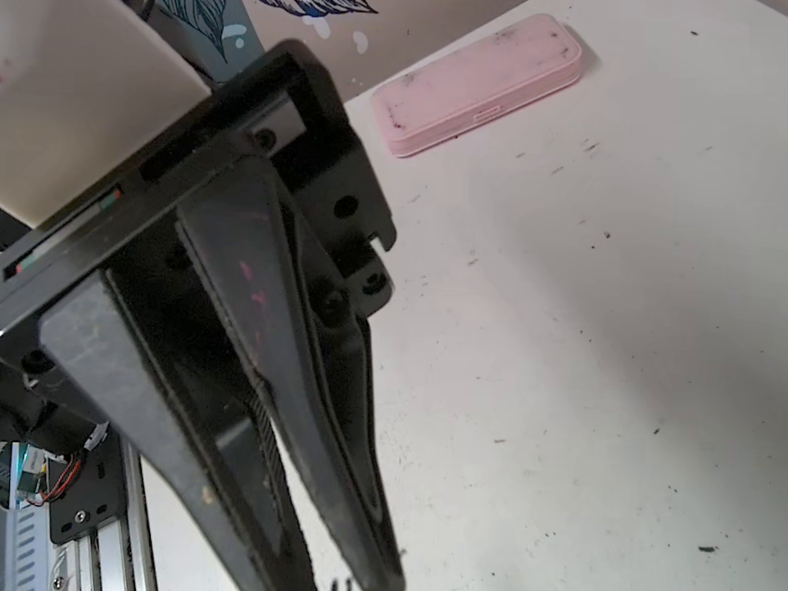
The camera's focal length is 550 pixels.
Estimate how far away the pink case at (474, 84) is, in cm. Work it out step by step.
Actual span ≈ 20.6 cm
Edge pixels: (380, 128), (575, 39)
Span in pixels = sqrt((575 - 380)^2 + (128 - 39)^2) = 214 px
Depth = focal length * actual span / span in pixels = 550 * 20.6 / 214 = 52.9 cm
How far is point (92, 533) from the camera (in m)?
0.483
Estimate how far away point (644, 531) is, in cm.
35.2
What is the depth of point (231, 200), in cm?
11.7
